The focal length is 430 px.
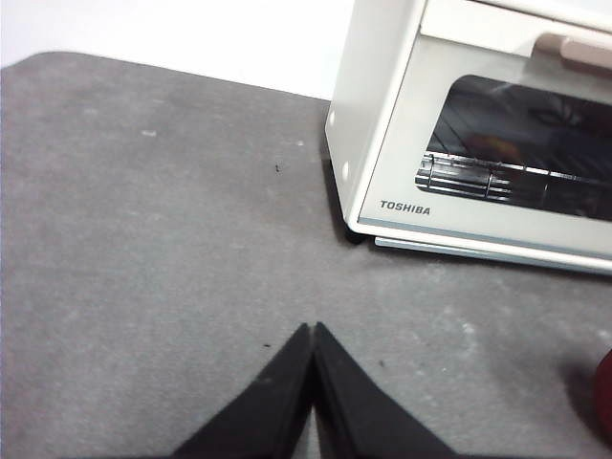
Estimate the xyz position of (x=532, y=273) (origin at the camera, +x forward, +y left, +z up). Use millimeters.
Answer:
(406, -203, -41)

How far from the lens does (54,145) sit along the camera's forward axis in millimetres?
414

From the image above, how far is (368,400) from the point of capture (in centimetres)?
7.9

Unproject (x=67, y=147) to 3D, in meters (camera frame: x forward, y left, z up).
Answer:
(0.415, 0.234, 0.078)

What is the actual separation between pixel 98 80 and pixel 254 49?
22.7 centimetres

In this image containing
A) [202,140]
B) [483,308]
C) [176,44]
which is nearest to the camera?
[483,308]

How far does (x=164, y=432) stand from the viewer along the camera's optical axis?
211 mm

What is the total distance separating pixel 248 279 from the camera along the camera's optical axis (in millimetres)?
315

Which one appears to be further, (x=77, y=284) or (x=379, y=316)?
(x=379, y=316)

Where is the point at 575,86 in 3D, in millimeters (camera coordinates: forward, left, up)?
(292, -175, 96)

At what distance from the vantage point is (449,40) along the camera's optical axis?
269mm

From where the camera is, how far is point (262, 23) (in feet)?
2.117

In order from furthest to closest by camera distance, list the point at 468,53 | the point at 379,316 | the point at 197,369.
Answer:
1. the point at 379,316
2. the point at 468,53
3. the point at 197,369

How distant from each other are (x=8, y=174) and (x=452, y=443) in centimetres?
38.6

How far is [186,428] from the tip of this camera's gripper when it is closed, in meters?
0.131

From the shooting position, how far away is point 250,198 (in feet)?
1.343

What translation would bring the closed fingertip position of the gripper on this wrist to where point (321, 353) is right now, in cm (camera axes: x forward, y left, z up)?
(-2.3, -0.1, 0.1)

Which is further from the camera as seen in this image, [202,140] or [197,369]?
[202,140]

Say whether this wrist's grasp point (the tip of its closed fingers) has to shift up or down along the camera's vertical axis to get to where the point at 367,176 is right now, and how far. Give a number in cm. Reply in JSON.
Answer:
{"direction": "up", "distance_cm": 6.9}

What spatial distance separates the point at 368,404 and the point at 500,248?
0.328m

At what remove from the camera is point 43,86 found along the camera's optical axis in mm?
523

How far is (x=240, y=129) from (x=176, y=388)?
37.5 centimetres

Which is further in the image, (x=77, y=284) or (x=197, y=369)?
(x=77, y=284)

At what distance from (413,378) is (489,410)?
48 mm

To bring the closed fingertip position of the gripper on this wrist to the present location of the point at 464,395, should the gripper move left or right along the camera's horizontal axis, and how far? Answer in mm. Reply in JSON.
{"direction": "right", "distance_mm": 93}

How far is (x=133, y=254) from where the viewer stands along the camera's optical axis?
0.310 metres

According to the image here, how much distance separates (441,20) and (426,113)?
5.8cm
